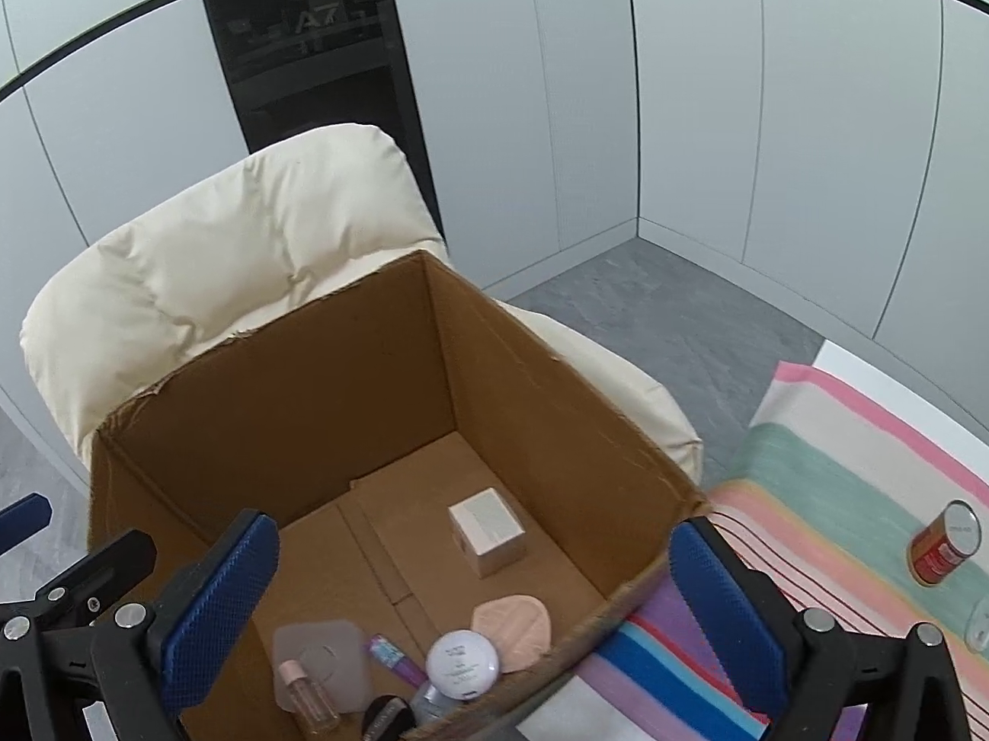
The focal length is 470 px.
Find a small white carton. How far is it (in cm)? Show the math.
Location: (489, 529)
Endpoints: (460, 545), (516, 515)
Apparent span = √((516 − 460)² + (545 − 515)²) = 64 px
Real span ≈ 5.1 cm
Depth = focal length × real span / apparent span = 470 × 5.1 / 64 = 37.5 cm
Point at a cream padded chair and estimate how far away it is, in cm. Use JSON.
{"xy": [239, 259], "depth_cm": 47.2}
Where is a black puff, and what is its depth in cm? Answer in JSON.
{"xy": [382, 719], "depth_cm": 28.0}
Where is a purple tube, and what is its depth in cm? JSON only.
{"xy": [392, 655], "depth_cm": 32.4}
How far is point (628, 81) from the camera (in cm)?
115.4
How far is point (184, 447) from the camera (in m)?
0.321
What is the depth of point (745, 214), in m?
1.121
